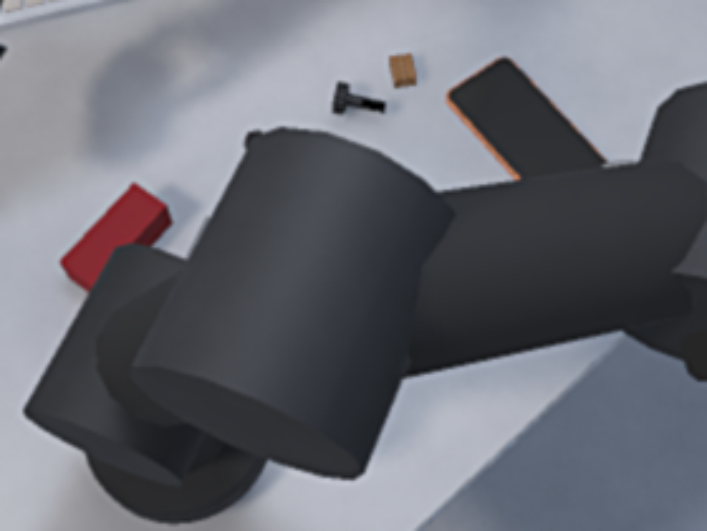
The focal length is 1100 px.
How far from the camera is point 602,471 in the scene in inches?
62.66

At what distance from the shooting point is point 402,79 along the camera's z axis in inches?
38.25

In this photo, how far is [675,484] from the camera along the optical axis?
1.584 metres

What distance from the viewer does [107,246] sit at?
0.885 m

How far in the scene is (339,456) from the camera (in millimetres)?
445

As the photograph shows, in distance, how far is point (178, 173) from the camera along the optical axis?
0.951 meters

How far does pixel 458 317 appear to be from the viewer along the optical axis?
0.469 meters

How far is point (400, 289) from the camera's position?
0.452 meters
